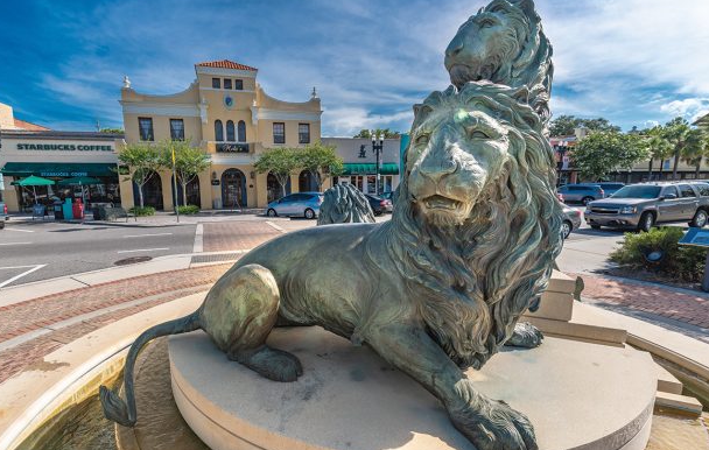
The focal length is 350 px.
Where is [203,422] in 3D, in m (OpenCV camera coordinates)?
(-0.80, 1.04, 1.87)

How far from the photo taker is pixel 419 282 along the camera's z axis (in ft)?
5.26

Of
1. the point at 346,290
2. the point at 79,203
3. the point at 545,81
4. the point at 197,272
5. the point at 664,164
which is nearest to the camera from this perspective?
the point at 346,290

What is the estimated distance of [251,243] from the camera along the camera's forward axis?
10.5 meters

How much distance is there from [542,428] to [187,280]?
5742 millimetres

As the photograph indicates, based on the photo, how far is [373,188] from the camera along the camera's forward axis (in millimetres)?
30926

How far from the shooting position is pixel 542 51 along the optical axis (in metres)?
2.47

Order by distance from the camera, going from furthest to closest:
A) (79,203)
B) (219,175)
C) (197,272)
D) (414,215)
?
1. (219,175)
2. (79,203)
3. (197,272)
4. (414,215)

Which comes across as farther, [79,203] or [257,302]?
[79,203]

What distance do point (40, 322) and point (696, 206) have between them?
19481mm

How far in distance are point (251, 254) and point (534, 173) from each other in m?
1.63

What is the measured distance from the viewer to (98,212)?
1870 centimetres

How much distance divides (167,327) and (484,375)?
1.90 meters

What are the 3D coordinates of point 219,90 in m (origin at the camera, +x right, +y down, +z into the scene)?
(-9.80, -9.82, 25.58)

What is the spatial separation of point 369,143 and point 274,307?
29.4 metres

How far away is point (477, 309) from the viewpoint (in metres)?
1.59

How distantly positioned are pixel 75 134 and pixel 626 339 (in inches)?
1239

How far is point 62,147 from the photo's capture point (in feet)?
79.8

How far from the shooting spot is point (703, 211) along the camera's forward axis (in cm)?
1394

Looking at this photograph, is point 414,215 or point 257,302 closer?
point 414,215

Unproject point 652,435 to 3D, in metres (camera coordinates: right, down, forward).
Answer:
(1.71, 1.21, 2.02)

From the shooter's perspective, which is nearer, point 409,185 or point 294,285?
point 409,185

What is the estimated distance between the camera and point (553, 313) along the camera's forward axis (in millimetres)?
2835
